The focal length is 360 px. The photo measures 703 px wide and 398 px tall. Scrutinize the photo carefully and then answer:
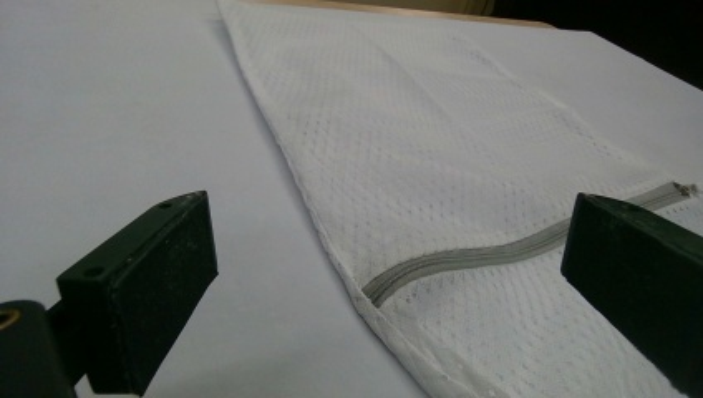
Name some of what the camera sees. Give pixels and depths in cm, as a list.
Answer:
- bag (431, 166): 24.5 cm

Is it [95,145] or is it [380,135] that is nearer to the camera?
[95,145]

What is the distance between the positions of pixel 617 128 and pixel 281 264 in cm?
36.5

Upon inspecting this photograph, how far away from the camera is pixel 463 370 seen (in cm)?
14.8

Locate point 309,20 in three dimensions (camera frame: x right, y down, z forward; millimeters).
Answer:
(-45, -196, 394)

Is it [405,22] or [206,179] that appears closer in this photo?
[206,179]

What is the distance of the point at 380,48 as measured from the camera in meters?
0.372

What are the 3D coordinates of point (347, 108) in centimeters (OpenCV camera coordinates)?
(-0.2, -7.0, 27.8)

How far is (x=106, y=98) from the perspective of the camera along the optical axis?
23.1 cm

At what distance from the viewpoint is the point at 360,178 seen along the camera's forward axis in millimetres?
223

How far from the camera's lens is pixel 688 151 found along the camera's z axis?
349 millimetres

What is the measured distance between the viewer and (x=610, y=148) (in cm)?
31.8

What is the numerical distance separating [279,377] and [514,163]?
22.1cm

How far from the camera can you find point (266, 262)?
0.548 ft

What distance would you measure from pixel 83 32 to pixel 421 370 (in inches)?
13.68

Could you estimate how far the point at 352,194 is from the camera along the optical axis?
0.691 feet

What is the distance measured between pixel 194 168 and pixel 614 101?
44.7 cm

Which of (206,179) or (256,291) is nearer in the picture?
(256,291)
